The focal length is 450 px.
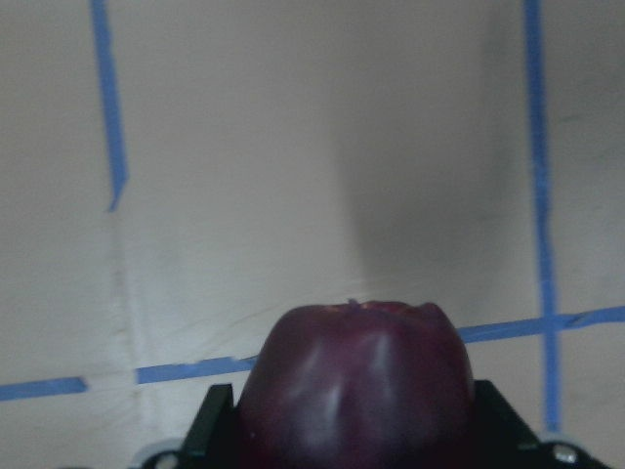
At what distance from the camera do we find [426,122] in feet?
0.857

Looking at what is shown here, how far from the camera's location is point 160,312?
26.9 cm

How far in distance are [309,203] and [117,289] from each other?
123 mm

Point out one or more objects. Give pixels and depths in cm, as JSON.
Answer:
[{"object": "dark maroon round apple", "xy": [356, 382], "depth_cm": 13.3}]

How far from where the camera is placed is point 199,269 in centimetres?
26.7

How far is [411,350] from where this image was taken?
138 mm

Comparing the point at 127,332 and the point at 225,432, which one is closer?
the point at 225,432

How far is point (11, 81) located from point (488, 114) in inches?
10.77

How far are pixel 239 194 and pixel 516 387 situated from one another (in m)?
0.203

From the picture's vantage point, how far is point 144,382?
0.893 feet

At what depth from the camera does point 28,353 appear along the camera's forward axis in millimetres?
270

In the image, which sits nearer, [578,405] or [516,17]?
[516,17]

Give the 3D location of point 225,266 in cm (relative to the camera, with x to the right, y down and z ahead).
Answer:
(-5.3, 1.9, 26.7)

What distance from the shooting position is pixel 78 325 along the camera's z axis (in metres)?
0.269

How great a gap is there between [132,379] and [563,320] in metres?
0.261

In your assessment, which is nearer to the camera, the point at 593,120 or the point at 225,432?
the point at 225,432

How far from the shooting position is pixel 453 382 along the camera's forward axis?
139mm

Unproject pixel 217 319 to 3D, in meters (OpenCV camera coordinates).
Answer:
(-0.058, 0.051, 0.269)
